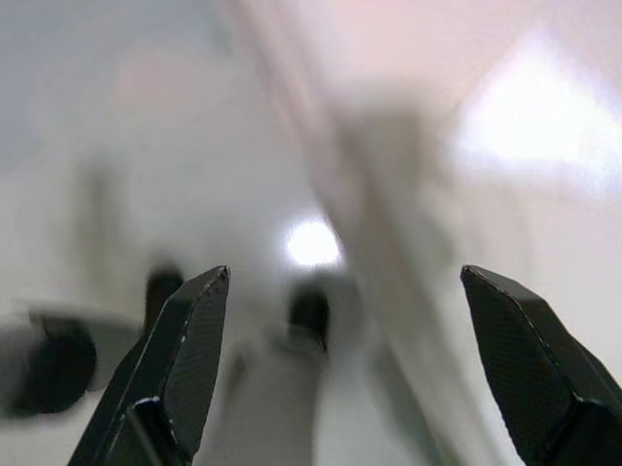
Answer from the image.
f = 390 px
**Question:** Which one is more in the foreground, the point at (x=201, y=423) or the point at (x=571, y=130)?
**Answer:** The point at (x=201, y=423).

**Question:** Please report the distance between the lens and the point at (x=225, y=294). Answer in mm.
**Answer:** 110 millimeters.

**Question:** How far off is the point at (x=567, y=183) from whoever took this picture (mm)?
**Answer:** 172 millimeters.

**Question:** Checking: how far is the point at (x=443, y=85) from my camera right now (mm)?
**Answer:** 170 millimeters.

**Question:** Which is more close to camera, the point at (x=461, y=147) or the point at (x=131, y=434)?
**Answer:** The point at (x=131, y=434).

